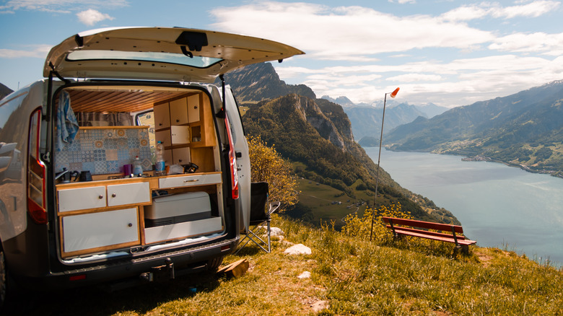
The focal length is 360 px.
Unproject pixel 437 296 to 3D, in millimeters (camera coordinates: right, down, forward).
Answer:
(1721, 1530, 4008)

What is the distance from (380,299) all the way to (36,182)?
3559 millimetres

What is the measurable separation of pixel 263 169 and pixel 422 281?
61.4ft

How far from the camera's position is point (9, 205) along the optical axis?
3.39m

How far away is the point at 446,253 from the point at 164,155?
5878 millimetres

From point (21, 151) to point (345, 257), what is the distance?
4.18 m

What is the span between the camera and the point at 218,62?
452 centimetres

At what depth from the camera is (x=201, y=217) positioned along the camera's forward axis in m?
4.52

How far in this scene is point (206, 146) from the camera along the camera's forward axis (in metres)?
4.94

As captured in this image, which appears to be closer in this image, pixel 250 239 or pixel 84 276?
pixel 84 276

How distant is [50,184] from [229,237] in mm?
1988

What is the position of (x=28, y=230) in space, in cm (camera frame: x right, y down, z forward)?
(-226, 65, 325)

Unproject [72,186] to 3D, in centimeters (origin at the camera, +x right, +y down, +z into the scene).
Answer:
(-206, 28, 359)

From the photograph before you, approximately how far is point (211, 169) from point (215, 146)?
2.09 ft

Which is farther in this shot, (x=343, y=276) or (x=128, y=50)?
(x=343, y=276)

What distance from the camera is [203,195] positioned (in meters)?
4.60

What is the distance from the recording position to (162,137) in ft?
20.5

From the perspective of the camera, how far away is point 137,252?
3.82m

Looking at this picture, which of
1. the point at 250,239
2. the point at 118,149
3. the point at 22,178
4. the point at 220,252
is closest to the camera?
the point at 22,178

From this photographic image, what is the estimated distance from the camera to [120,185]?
12.7 feet

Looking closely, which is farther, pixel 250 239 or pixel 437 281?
pixel 250 239

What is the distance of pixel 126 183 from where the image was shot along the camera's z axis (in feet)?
12.8

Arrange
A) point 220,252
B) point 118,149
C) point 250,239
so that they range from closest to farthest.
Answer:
point 220,252 → point 118,149 → point 250,239
